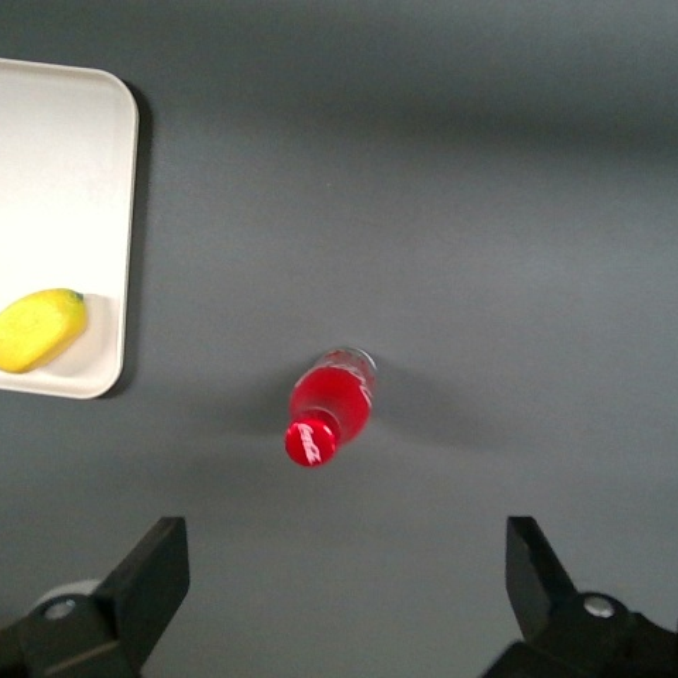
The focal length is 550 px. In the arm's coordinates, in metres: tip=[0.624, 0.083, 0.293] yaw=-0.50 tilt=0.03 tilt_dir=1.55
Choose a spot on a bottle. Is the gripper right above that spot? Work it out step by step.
Bottle: at (332, 396)
Going straight down, the gripper lands at: (366, 392)
Error right in the image: about -0.018 m
Error up in the image: about 0.005 m
Image right, in the arm's axes = (cos(yaw), sin(yaw)) = (cos(-0.50), sin(-0.50)) = (0.878, -0.479)
Image up, in the arm's axes = (-sin(yaw), cos(yaw)) = (0.479, 0.878)
Move = error right * image right + error up * image up = -0.018 * (0.878, -0.479) + 0.005 * (0.479, 0.878) = (-0.013, 0.013) m
Goal = tip + move = (0.624, 0.083) + (-0.013, 0.013) = (0.611, 0.096) m
Length of the move = sqrt((-0.013)^2 + 0.013^2) = 0.018 m
Lined up (within 0.02 m)? 0.018 < 0.02, so yes
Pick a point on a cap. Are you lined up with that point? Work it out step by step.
Cap: at (310, 441)
Going straight down, the gripper lands at: (366, 392)
Error right in the image: about -0.026 m
Error up in the image: about -0.009 m
Image right, in the arm's axes = (cos(yaw), sin(yaw)) = (cos(-0.50), sin(-0.50)) = (0.878, -0.479)
Image up, in the arm's axes = (-sin(yaw), cos(yaw)) = (0.479, 0.878)
Move = error right * image right + error up * image up = -0.026 * (0.878, -0.479) + (-0.009) * (0.479, 0.878) = (-0.027, 0.005) m
Goal = tip + move = (0.624, 0.083) + (-0.027, 0.005) = (0.597, 0.088) m
Length of the move = sqrt((-0.027)^2 + 0.005^2) = 0.027 m
Lined up (within 0.02 m)? 0.027 >= 0.02, so no
